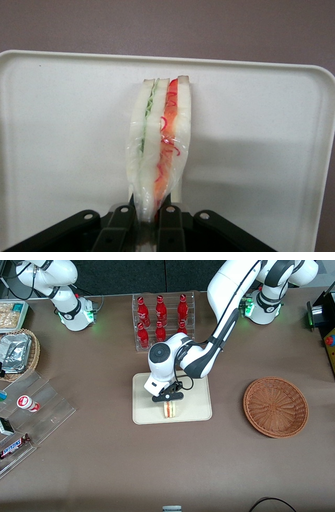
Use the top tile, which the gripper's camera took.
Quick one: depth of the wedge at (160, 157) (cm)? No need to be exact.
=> about 15 cm
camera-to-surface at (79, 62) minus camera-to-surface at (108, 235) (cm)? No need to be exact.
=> about 14 cm
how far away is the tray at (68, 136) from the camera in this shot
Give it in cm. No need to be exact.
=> about 24 cm
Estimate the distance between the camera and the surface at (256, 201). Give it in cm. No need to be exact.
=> about 23 cm
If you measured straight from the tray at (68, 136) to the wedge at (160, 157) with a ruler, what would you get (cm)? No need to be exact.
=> about 14 cm
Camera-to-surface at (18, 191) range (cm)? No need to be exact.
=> about 25 cm
